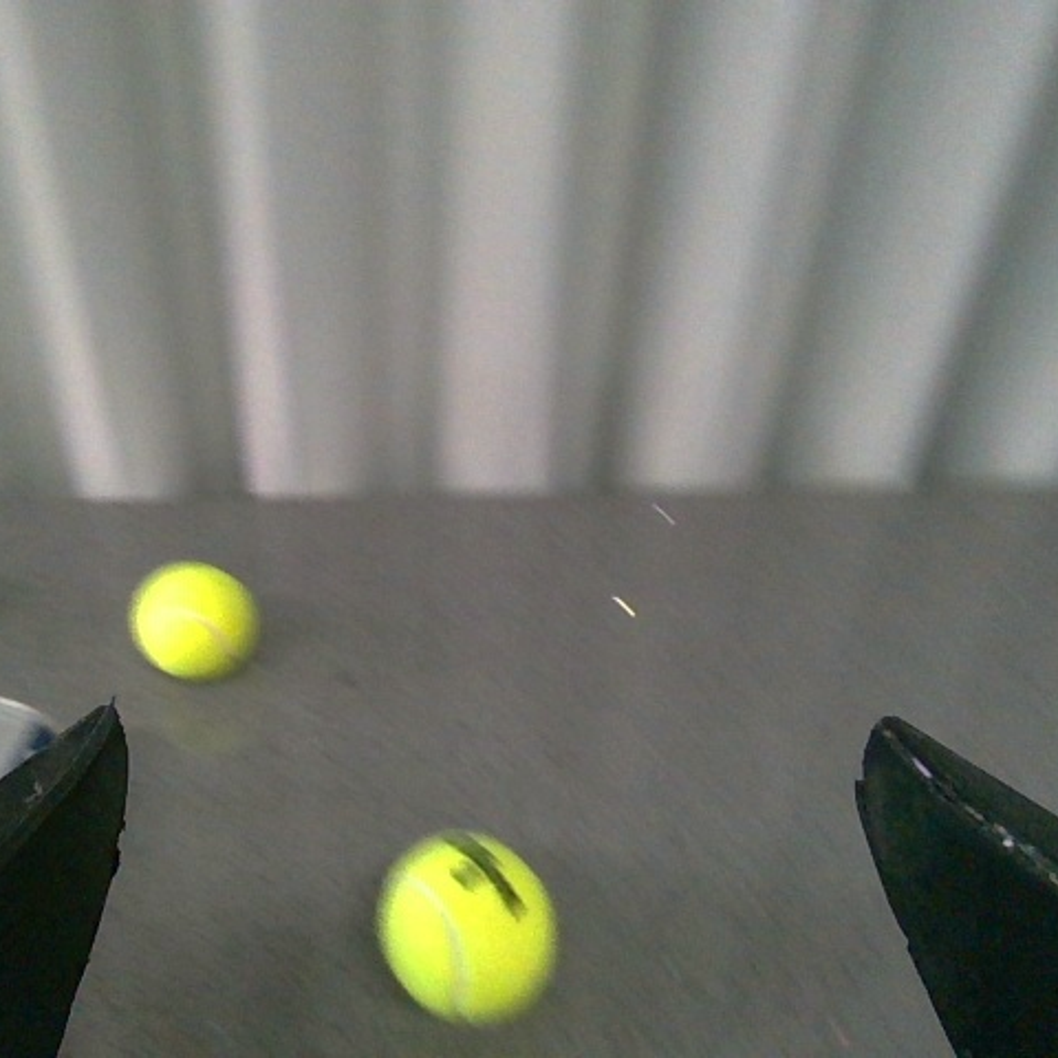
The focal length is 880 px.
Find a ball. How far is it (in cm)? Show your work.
Location: (463, 909)
Edge pixels: (399, 861), (535, 997)
Span in the image = sqrt((535 - 399)**2 + (997 - 861)**2) = 192 px
Physical span ~ 7.3 cm
Distance = focal length * physical span / span in the image = 880 * 7.3 / 192 = 33.5 cm
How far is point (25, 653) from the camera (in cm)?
55.2
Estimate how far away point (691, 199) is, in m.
0.620
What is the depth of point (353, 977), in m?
0.366
